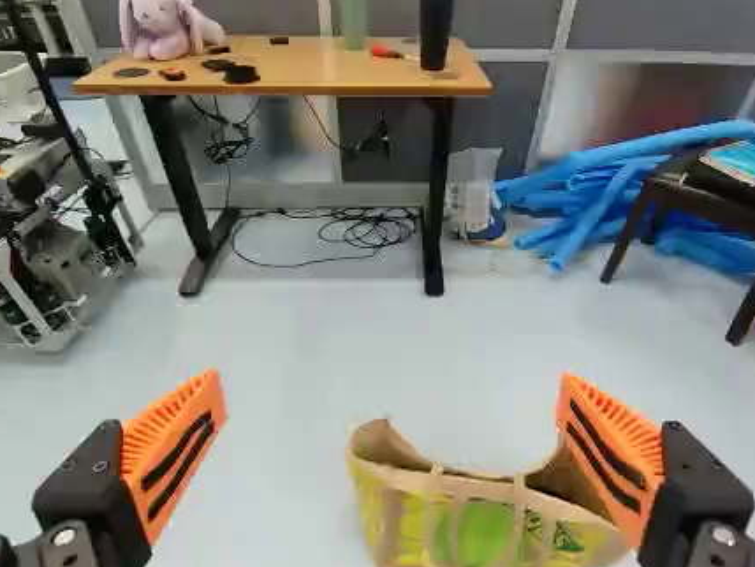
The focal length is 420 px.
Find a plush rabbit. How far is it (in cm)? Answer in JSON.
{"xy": [164, 27], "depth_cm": 113.3}
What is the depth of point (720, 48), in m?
1.499
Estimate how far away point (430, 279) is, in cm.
150.1
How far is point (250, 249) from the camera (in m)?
1.701
